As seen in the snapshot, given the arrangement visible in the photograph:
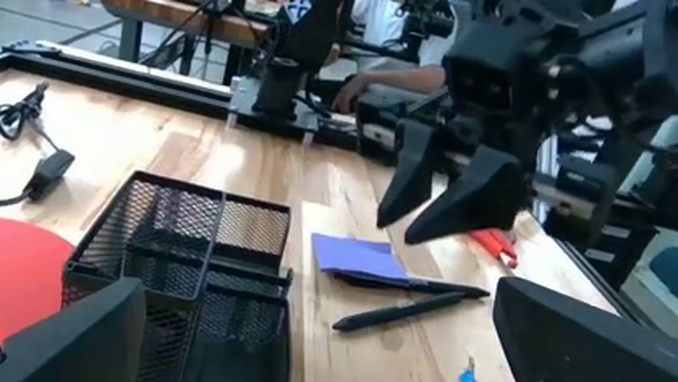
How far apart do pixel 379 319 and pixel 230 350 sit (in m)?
0.125

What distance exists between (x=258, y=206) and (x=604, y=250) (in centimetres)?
64.4

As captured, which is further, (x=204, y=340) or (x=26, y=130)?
(x=26, y=130)

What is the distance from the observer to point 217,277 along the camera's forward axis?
315 millimetres

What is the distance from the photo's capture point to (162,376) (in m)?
0.220

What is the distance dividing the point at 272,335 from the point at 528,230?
0.442 metres

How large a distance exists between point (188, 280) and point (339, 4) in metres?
0.466

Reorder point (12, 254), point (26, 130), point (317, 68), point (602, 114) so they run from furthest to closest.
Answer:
point (317, 68) > point (26, 130) > point (602, 114) > point (12, 254)

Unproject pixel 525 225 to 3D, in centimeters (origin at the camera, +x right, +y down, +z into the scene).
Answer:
(23.0, 4.4, 67.9)

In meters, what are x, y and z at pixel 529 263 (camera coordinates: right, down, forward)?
(0.201, 0.077, 0.578)

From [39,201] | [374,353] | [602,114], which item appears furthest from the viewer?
[39,201]

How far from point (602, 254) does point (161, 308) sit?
786mm

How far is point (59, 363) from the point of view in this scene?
2.63 inches

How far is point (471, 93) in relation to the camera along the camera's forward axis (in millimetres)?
349

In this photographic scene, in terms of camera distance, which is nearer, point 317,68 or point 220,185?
point 220,185

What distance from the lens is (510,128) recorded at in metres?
0.350

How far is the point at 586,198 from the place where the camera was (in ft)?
1.054

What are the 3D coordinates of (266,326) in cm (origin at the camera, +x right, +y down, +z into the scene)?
(-4.5, 8.3, 31.5)

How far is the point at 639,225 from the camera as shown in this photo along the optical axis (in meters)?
0.830

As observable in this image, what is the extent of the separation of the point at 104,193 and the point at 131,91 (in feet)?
0.969

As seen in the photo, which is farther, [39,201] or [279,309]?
[39,201]

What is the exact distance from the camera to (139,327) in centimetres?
9.8

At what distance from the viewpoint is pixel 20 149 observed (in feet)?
1.561
